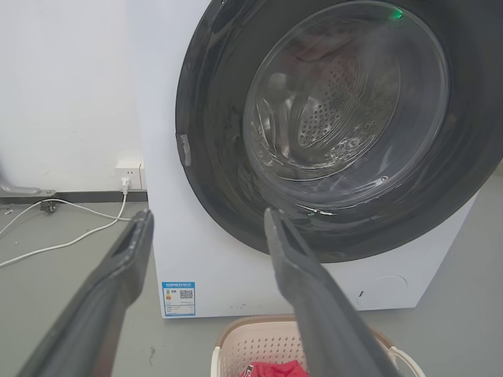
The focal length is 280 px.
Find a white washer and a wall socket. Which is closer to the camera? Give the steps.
White washer: at (213, 270), depth: about 57.5 cm
Wall socket: at (129, 168), depth: about 111.7 cm
Depths: 57.5 < 111.7
Closer to the camera: white washer
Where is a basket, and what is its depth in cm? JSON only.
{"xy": [260, 338], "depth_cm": 52.0}
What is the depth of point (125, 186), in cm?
114.7
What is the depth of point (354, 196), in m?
0.490
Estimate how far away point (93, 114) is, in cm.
100.0
